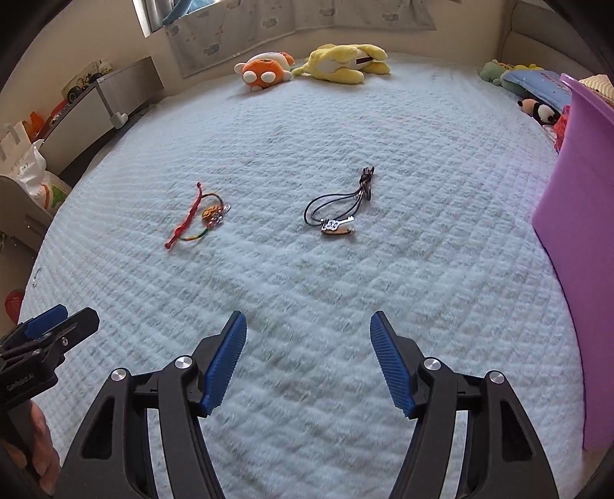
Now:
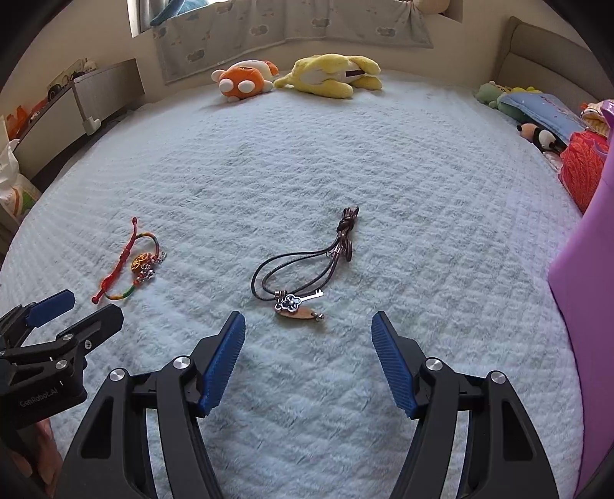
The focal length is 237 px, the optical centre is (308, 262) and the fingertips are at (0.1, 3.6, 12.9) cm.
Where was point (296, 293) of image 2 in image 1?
[335, 220]
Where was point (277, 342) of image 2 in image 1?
[324, 249]
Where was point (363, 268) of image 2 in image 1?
[379, 205]
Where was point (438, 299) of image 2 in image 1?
[434, 226]
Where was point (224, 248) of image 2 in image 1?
[278, 197]
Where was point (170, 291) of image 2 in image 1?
[239, 229]
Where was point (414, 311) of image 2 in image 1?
[416, 230]
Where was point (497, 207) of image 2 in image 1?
[486, 168]
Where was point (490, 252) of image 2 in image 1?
[476, 197]
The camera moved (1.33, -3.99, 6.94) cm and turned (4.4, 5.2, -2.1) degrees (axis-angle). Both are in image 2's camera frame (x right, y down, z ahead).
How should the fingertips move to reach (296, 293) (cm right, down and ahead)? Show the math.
Match in image 1: (335, 220)
Lens distortion: small
Without the rotation = (335, 220) rotated by (-4.4, -5.2, 2.1) degrees = (314, 239)
Disparity in y = 239 - 293 = -54 px
Pixels from centre = 239 - 262 = -23 px
Depth = (focal length × move down - pixels from centre × move ahead) / disparity = (237 × (-3.99) - (-23) × 6.94) / (-54) = (-945.63 - (-159.62)) / (-54) = -786.01 / (-54) = 14.6 cm
Right of the camera = (x - centre x) × depth / focal length = (296 - 308) × 14.6 / 237 = -0.7 cm
Down from the camera = (y - centre y) × depth / focal length = (293 - 262) × 14.6 / 237 = 1.9 cm
From the fingertips = (right, down, depth) - fingertips = (-0.7, 1.9, 14.6) - (0.1, 3.6, 12.9) = (-0.8, -1.7, 1.7) cm
Between the fingers? no
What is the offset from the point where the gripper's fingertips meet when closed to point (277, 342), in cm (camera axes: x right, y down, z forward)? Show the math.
Match in image 1: (324, 249)
Lens distortion: small
Without the rotation = (324, 249) rotated by (-4.4, -5.2, 2.1) degrees = (303, 267)
Disparity in y = 267 - 342 = -75 px
Pixels from centre = 267 - 262 = 5 px
Depth = (focal length × move down - pixels from centre × move ahead) / disparity = (237 × (-3.99) - 5 × 6.94) / (-75) = (-945.63 - 34.7) / (-75) = -980.33 / (-75) = 13.1 cm
Right of the camera ≈ -1.8 cm
Down from the camera ≈ 4.6 cm
From the fingertips = (right, down, depth) - fingertips = (-1.8, 4.6, 13.1) - (0.1, 3.6, 12.9) = (-1.9, 1.0, 0.2) cm
Between the fingers? maybe
